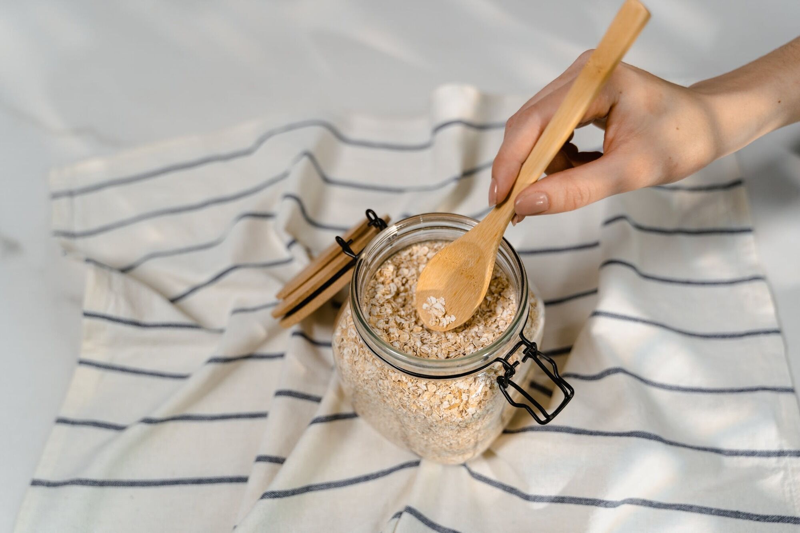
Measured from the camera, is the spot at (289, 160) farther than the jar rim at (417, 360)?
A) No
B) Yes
B)
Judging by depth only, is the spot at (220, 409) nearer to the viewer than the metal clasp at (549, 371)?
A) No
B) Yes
A)
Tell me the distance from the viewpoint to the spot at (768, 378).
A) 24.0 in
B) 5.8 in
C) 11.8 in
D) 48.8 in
A)
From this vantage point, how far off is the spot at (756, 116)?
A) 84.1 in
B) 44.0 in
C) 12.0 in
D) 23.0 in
D)
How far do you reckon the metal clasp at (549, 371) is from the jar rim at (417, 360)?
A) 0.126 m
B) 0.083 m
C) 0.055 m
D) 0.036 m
B)
